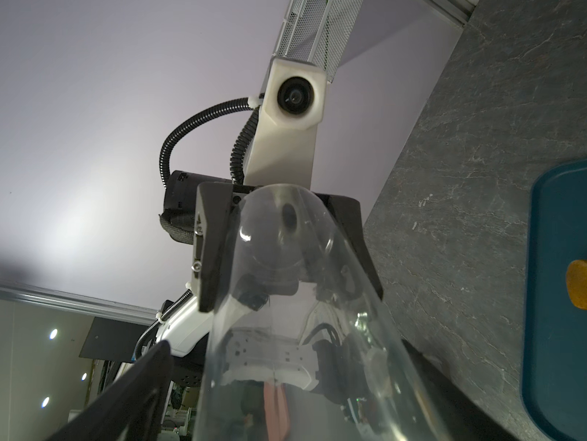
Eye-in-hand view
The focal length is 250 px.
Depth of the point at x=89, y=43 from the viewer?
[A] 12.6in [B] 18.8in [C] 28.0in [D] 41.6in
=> [B] 18.8in
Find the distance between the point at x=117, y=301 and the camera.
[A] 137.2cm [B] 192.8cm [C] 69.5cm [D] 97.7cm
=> [C] 69.5cm
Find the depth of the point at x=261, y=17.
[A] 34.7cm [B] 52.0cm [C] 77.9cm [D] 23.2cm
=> [B] 52.0cm
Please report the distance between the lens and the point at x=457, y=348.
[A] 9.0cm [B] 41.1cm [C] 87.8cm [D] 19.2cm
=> [B] 41.1cm
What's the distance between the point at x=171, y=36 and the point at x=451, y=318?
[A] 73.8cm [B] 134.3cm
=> [A] 73.8cm
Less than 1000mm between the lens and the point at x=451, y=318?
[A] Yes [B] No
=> [A] Yes
